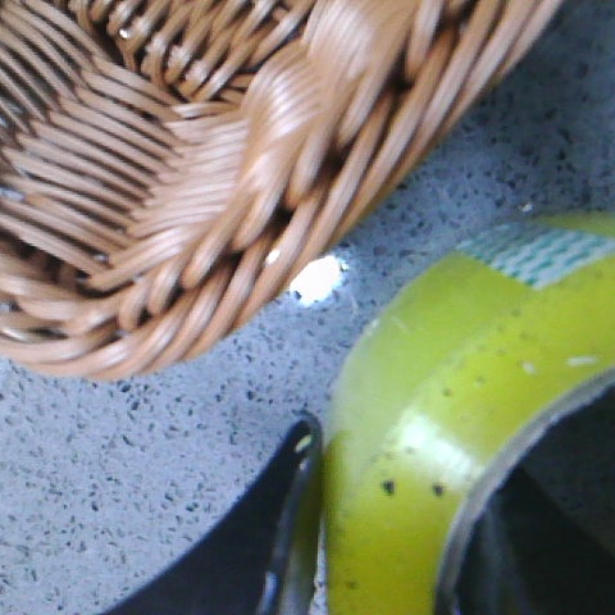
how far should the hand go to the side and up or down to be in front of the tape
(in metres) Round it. The end effector points straight at the tape after shifting 0.02 m to the right and 0.04 m up.
